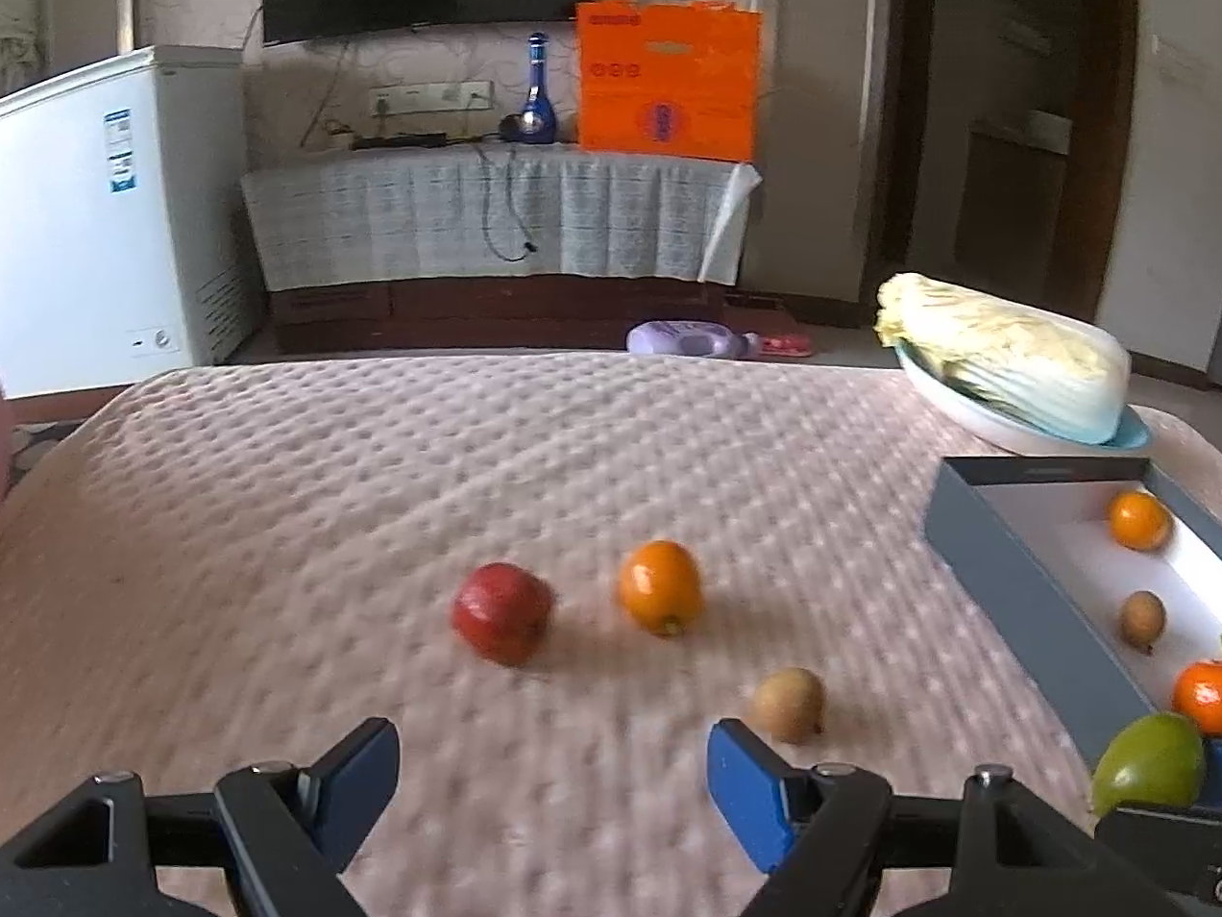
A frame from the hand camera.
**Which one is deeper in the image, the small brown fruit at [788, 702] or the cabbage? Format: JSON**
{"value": "cabbage"}

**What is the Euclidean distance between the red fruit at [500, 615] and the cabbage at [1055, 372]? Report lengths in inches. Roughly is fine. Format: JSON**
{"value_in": 16}

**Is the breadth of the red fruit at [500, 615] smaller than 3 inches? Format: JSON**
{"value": true}

